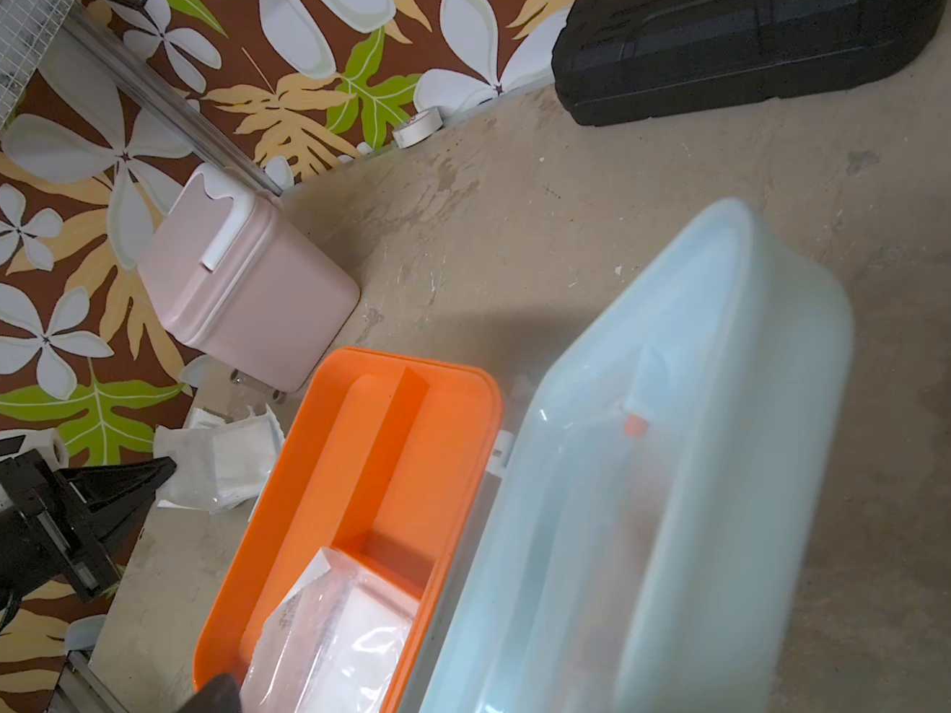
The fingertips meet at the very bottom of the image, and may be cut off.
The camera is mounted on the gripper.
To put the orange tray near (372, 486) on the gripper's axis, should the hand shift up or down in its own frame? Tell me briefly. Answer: It's down in the gripper's frame.
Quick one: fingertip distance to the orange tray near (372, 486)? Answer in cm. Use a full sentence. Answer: The orange tray is located 21.5 cm from the end effector's fingertips.
